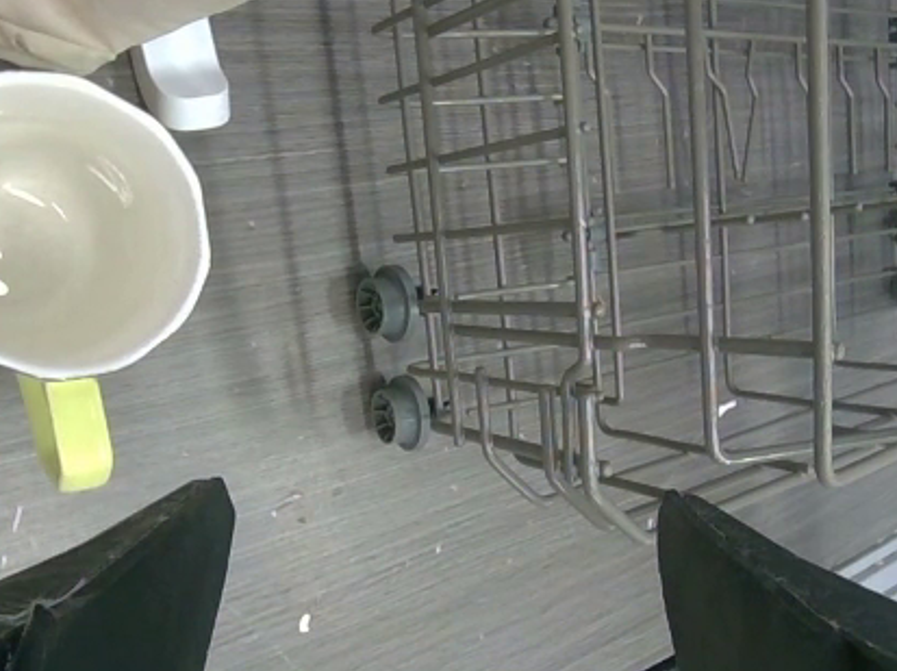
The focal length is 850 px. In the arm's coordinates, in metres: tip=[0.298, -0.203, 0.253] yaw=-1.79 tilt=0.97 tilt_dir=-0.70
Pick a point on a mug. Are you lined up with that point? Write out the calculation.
Mug: pixel (42, 205)
Going straight down, the gripper lands at: (120, 411)
Offset right in the picture ≈ -0.032 m
Offset up in the picture ≈ 0.078 m
Picture right, in the arm's axes = (cos(yaw), sin(yaw)) = (cos(-1.79), sin(-1.79)) = (-0.217, -0.976)
Picture up, in the arm's axes = (-sin(yaw), cos(yaw)) = (0.976, -0.217)
Move = offset right · picture right + offset up · picture up = -0.032 · (-0.217, -0.976) + 0.078 · (0.976, -0.217) = (0.083, 0.014) m
Goal = tip + move = (0.298, -0.203) + (0.083, 0.014) = (0.381, -0.189) m
Distance to move = √(0.083² + 0.014²) = 0.084 m
Lined up (within 0.02 m)? 0.084 ≥ 0.02, so no
